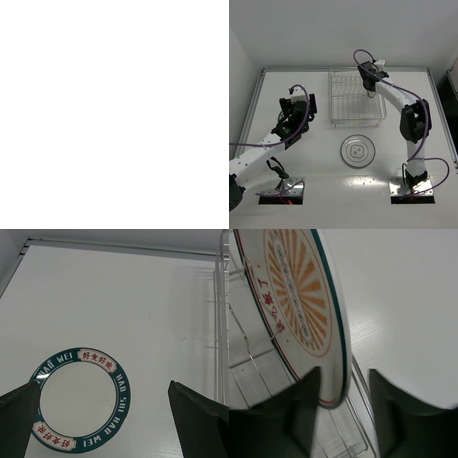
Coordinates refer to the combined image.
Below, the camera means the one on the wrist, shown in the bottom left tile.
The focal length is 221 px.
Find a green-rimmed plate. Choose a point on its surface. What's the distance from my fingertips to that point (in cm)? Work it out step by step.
Where the fingertips would meet: pixel (102, 387), depth ≈ 14.9 cm
Green-rimmed plate: pixel (77, 399), depth ≈ 37.2 cm
Ahead = object depth - fingertip depth = 37.2 - 14.9 = 22.3 cm
Right of the fingertips ≈ -5.2 cm
Down from the fingertips ≈ 4.9 cm
Distance = sqrt(ahead^2 + right^2 + down^2) = sqrt(22.3^2 + (-5.2)^2 + 4.9^2) = 23.4 cm
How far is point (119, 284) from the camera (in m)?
0.491
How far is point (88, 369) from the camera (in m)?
0.393
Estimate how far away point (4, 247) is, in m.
0.625
